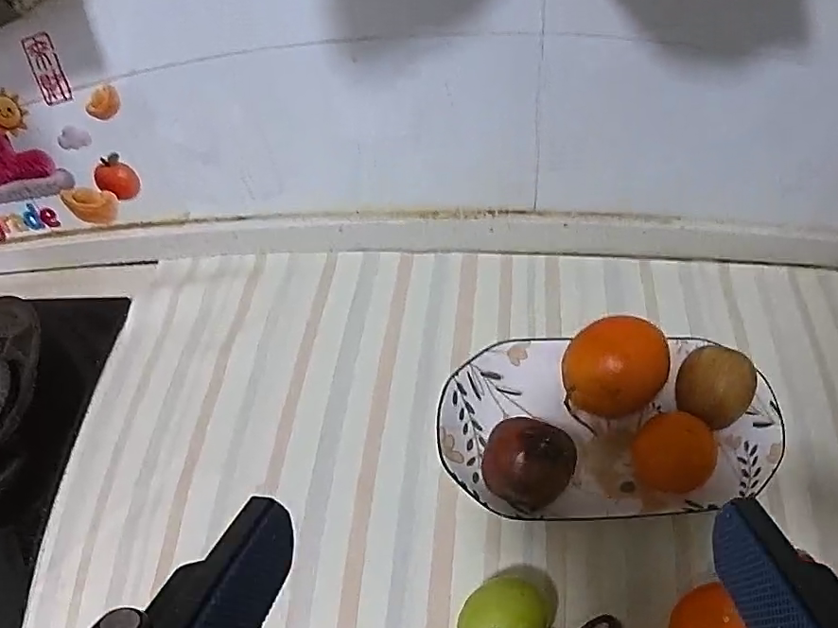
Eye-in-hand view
1. To get to the dark red apple at (528, 462) in this view, which way must the pale apple at (715, 384) slide, left or right?
a) left
b) right
a
2. What is the camera-frame offset (left/right, up/down, forward/back) of the dark red apple at (528, 462) relative to the oval leaf-patterned plate at (457, 417)?
a) 5.2 centimetres to the right, 2.0 centimetres down, 7.6 centimetres back
b) 5.2 centimetres to the left, 2.0 centimetres down, 7.6 centimetres back
a
3. Is the dark red apple at (528, 462) too wide for a 10 centimetres grip?
a) No
b) Yes
a
